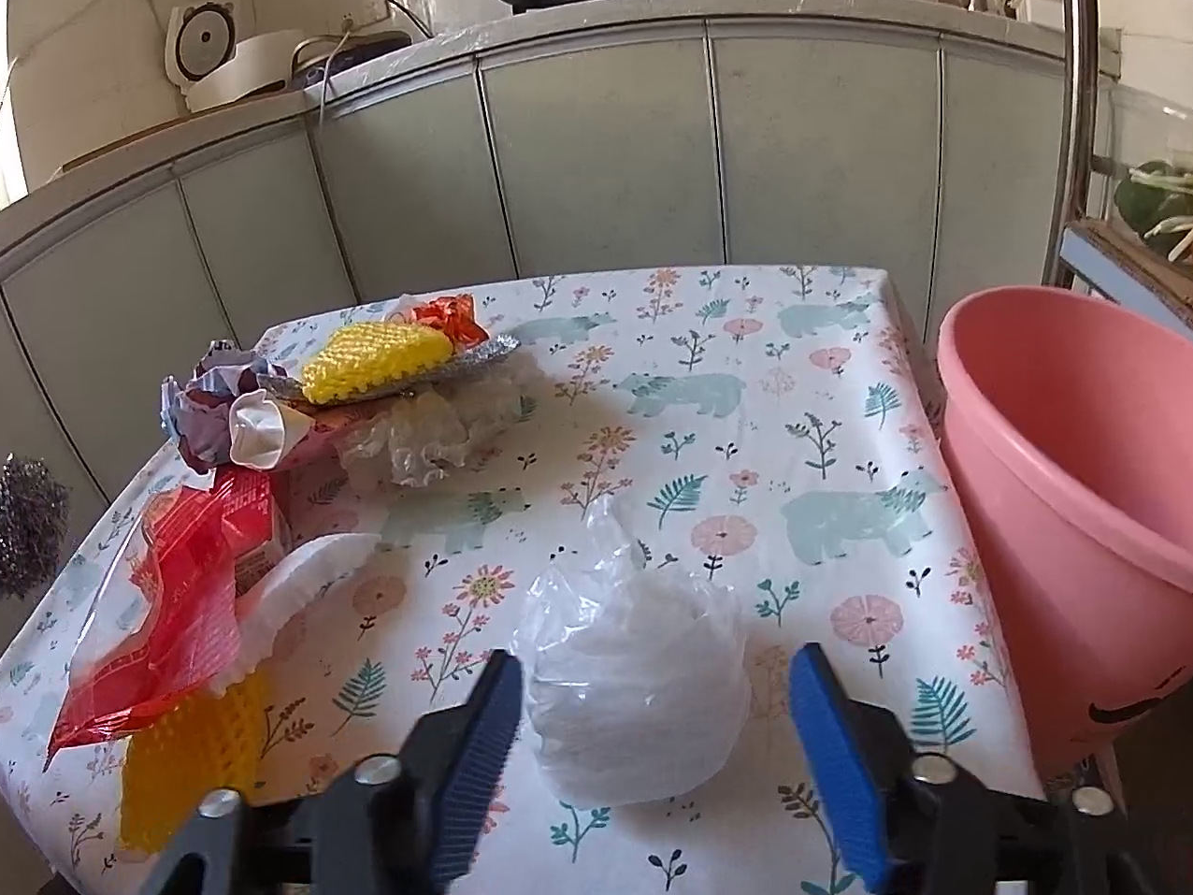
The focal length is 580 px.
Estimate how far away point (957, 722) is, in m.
0.134
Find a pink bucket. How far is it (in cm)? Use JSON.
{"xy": [1139, 498], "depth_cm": 27.3}
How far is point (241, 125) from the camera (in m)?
0.612
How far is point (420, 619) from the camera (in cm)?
19.2
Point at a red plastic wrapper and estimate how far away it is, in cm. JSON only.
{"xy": [183, 553], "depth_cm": 18.0}
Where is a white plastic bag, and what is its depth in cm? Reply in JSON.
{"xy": [635, 679], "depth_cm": 11.6}
